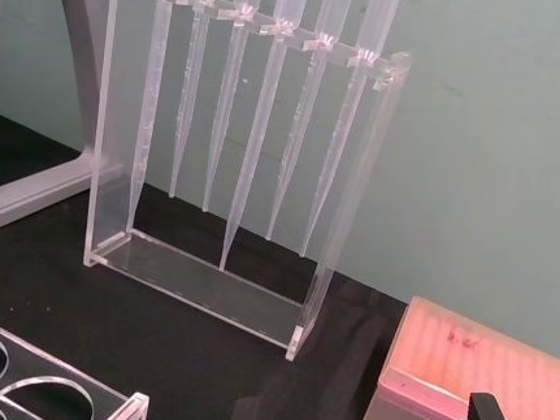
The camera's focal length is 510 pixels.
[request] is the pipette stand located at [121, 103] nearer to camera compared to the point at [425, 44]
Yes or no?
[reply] Yes
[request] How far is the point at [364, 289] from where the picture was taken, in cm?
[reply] 40.9
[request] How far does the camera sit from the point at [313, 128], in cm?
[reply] 71.3
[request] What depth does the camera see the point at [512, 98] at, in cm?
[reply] 58.7
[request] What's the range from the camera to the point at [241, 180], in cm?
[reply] 31.7
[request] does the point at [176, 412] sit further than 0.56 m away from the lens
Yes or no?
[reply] No
